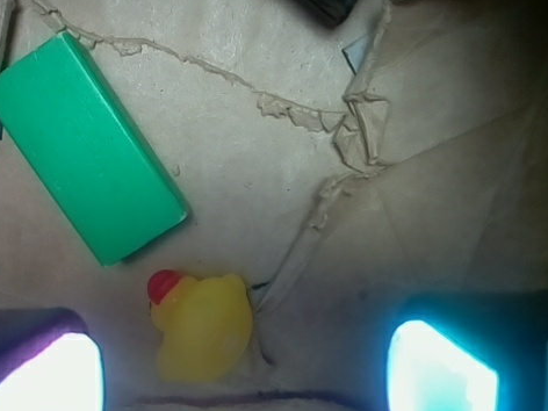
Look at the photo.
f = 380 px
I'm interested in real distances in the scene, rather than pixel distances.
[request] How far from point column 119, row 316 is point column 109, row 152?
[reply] about 5.6 centimeters
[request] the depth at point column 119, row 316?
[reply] about 12.2 centimeters
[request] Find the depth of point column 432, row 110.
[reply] about 11.7 centimeters
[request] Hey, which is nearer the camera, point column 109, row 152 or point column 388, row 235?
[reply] point column 109, row 152
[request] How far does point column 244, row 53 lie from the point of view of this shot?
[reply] about 11.3 centimeters
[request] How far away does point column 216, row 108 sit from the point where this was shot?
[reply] about 11.6 centimeters
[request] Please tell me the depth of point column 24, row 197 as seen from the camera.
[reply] about 11.4 centimeters
